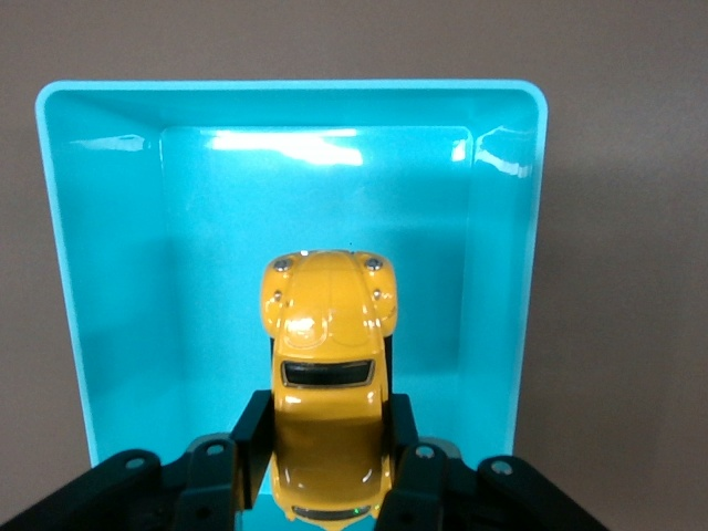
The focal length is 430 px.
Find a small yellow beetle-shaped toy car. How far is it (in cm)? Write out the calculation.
Location: (329, 370)
Edge pixels: (273, 391), (389, 391)
Span in the image = 389 - 273 = 116 px
Real span ≈ 3.9 cm
Depth = focal length * real span / span in the image = 430 * 3.9 / 116 = 14.5 cm
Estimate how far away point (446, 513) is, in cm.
10.5
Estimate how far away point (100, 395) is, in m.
0.231
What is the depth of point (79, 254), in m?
0.217
